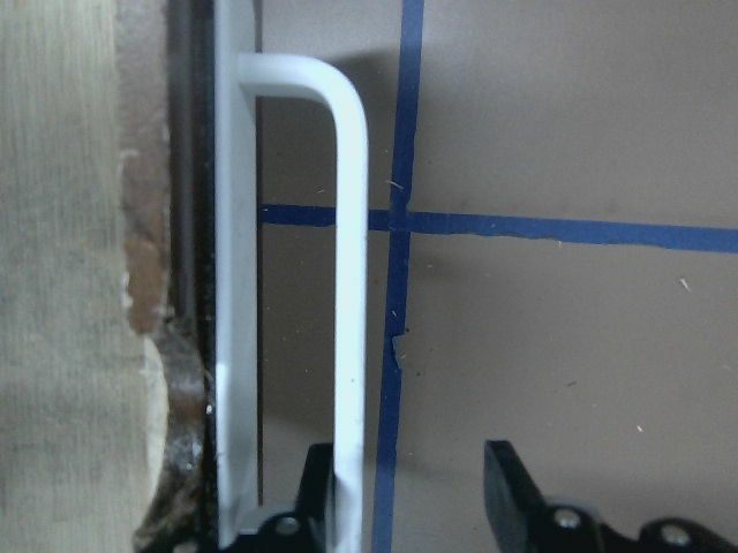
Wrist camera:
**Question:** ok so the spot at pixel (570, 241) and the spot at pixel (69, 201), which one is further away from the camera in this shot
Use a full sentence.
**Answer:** Between the spot at pixel (69, 201) and the spot at pixel (570, 241), the one that lies farther from the camera is the spot at pixel (570, 241).

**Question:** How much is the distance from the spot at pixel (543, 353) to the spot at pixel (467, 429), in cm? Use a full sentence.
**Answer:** The distance from the spot at pixel (543, 353) to the spot at pixel (467, 429) is 5.1 centimetres.

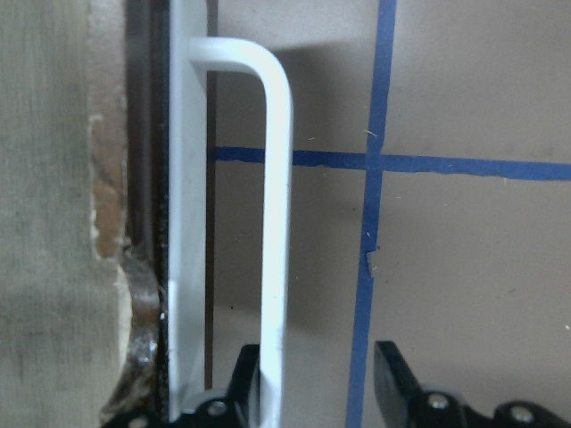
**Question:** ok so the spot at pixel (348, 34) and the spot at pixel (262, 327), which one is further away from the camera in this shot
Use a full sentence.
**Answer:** Between the spot at pixel (262, 327) and the spot at pixel (348, 34), the one that lies farther from the camera is the spot at pixel (348, 34).

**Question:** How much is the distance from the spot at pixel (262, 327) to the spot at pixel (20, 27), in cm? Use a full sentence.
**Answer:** The distance from the spot at pixel (262, 327) to the spot at pixel (20, 27) is 15.3 centimetres.

